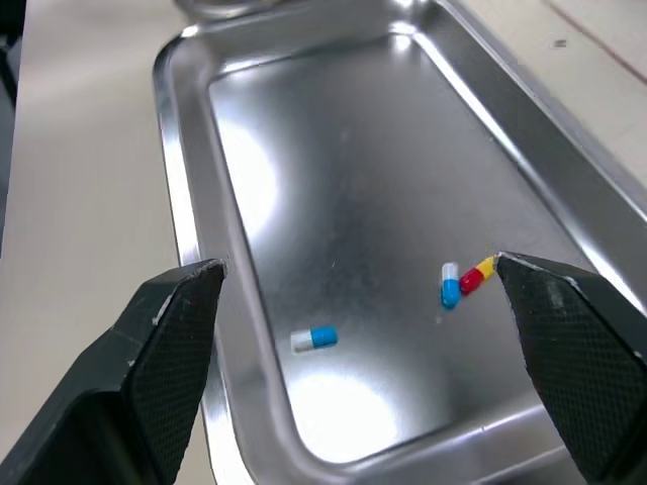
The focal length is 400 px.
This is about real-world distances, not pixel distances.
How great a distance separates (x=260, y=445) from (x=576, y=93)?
0.875ft

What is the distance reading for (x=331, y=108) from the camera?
0.250 metres

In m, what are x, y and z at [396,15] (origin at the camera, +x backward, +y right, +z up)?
(-0.284, 0.053, 0.166)

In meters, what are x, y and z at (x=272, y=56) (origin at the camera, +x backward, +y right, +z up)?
(-0.279, -0.037, 0.134)

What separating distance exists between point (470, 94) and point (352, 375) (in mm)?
190

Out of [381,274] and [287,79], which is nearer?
[381,274]

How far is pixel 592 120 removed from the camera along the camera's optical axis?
22.9 centimetres

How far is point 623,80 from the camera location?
0.248m

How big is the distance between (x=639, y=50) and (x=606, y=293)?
29.0cm

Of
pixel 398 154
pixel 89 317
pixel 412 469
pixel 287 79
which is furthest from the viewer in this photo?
pixel 287 79

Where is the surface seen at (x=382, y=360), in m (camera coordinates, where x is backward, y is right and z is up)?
(-0.165, 0.025, -0.049)

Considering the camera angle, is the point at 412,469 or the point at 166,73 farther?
the point at 166,73

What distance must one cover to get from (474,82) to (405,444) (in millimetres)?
214

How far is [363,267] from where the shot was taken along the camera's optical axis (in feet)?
0.619

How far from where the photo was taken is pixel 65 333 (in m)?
0.174

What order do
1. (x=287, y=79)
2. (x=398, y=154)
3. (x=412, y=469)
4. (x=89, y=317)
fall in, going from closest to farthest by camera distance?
(x=412, y=469) < (x=89, y=317) < (x=398, y=154) < (x=287, y=79)

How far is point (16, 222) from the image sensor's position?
207mm

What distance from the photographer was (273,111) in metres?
0.252

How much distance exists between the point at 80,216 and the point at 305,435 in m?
0.162

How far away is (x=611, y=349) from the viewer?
62mm

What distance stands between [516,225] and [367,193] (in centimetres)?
7.7

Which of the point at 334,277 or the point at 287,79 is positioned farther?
the point at 287,79

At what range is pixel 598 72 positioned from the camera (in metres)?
0.253
